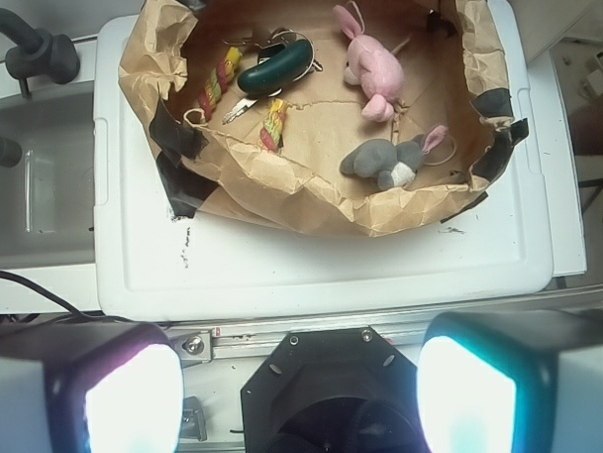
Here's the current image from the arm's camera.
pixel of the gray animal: 384,163
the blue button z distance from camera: Can't see any blue button.
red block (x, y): Red block not visible.
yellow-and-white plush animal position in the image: Not visible.
